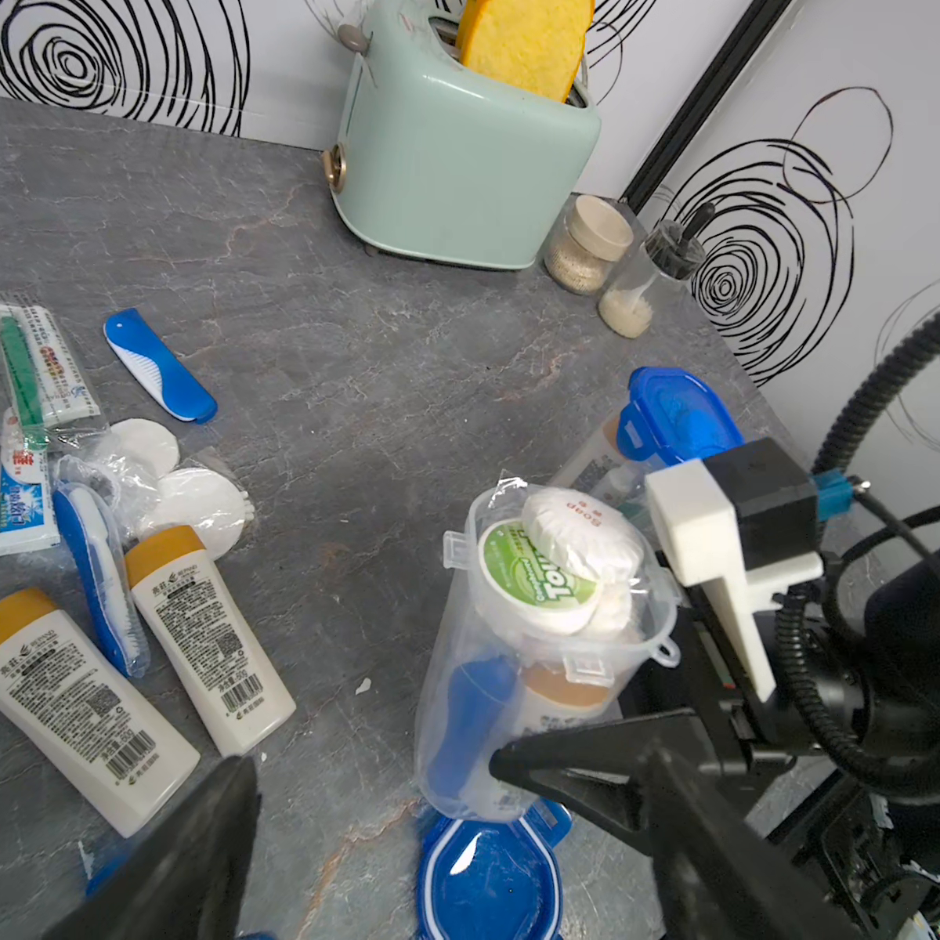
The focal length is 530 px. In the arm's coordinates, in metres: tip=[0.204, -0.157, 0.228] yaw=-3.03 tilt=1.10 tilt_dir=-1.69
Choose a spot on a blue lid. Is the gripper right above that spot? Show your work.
Blue lid: pixel (490, 879)
Where the gripper would land: (266, 821)
Gap right in the image: about 0.125 m
Gap up in the image: about -0.024 m
Image right, in the arm's axes = (cos(yaw), sin(yaw)) = (cos(-3.03), sin(-3.03)) = (-0.994, -0.111)
Image up, in the arm's axes = (-sin(yaw), cos(yaw)) = (0.111, -0.994)
Move = gap right * image right + gap up * image up = 0.125 * (-0.994, -0.111) + (-0.024) * (0.111, -0.994) = (-0.127, 0.010) m
Goal = tip + move = (0.204, -0.157) + (-0.127, 0.010) = (0.077, -0.147) m
Length of the move = sqrt((-0.127)^2 + 0.010^2) = 0.127 m
Lined up (within 0.02 m)? 0.127 >= 0.02, so no
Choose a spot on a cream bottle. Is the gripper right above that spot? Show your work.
Cream bottle: pixel (26, 657)
Where the gripper would land: (266, 821)
Gap right in the image: about -0.121 m
Gap up in the image: about 0.059 m
Image right, in the arm's axes = (cos(yaw), sin(yaw)) = (cos(-3.03), sin(-3.03)) = (-0.994, -0.111)
Image up, in the arm's axes = (-sin(yaw), cos(yaw)) = (0.111, -0.994)
Move = gap right * image right + gap up * image up = -0.121 * (-0.994, -0.111) + 0.059 * (0.111, -0.994) = (0.127, -0.045) m
Goal = tip + move = (0.204, -0.157) + (0.127, -0.045) = (0.331, -0.202) m
Length of the move = sqrt(0.127^2 + (-0.045)^2) = 0.135 m
Lined up (within 0.02 m)? 0.135 >= 0.02, so no
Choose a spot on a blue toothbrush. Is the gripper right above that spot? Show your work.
Blue toothbrush: pixel (167, 380)
Where the gripper would land: (266, 821)
Gap right in the image: about -0.109 m
Gap up in the image: about 0.240 m
Image right, in the arm's axes = (cos(yaw), sin(yaw)) = (cos(-3.03), sin(-3.03)) = (-0.994, -0.111)
Image up, in the arm's axes = (-sin(yaw), cos(yaw)) = (0.111, -0.994)
Move = gap right * image right + gap up * image up = -0.109 * (-0.994, -0.111) + 0.240 * (0.111, -0.994) = (0.135, -0.226) m
Goal = tip + move = (0.204, -0.157) + (0.135, -0.226) = (0.339, -0.383) m
Length of the move = sqrt(0.135^2 + (-0.226)^2) = 0.263 m
Lined up (within 0.02 m)? 0.263 >= 0.02, so no
